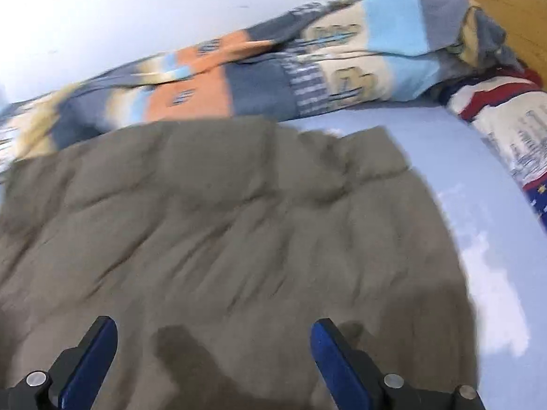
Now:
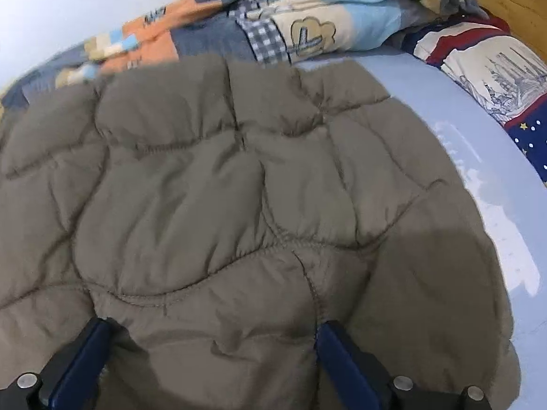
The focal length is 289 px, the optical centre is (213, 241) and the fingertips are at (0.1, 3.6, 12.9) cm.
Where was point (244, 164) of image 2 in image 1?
[275, 227]
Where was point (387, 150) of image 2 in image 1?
[395, 223]
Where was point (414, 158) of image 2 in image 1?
[417, 231]
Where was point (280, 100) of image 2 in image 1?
[313, 169]
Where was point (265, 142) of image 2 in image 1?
[295, 209]
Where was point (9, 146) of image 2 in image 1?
[79, 178]
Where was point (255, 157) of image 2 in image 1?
[285, 222]
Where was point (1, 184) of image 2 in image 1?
[70, 210]
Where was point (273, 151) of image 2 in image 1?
[300, 218]
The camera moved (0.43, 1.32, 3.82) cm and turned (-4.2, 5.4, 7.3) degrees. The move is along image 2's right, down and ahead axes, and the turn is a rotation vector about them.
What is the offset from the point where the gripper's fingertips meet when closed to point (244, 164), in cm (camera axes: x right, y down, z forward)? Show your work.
In image 1: (275, 227)
Lens distortion: small
With the camera's turn undone = (275, 227) rotated by (4.2, -5.4, -7.3) degrees = (244, 200)
Parallax in y = 200 - 164 = 36 px
Pixels from centre = 200 - 241 = -41 px
Depth = (focal length * move down - pixels from centre * move ahead) / parallax = (289 * 1.32 - (-41) * 3.82) / 36 = (381.48 - (-156.62)) / 36 = 538.1 / 36 = 14.9 cm
Right of the camera ~ 1.7 cm
Down from the camera ~ -4.1 cm
Offset = (right, down, depth) - fingertips = (1.7, -4.1, 14.9) - (0.1, 3.6, 12.9) = (1.6, -7.7, 2.0) cm
Would the fingertips close on that exact spot? no
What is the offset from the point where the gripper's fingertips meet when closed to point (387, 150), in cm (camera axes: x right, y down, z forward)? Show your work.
In image 1: (395, 223)
Lens distortion: too large to triangulate
Depth ~ 14.7 cm
Right of the camera ~ 10.7 cm
Down from the camera ~ -5.6 cm
Offset = (right, down, depth) - fingertips = (10.7, -5.6, 14.7) - (0.1, 3.6, 12.9) = (10.6, -9.2, 1.8) cm
Would the fingertips close on that exact spot? no
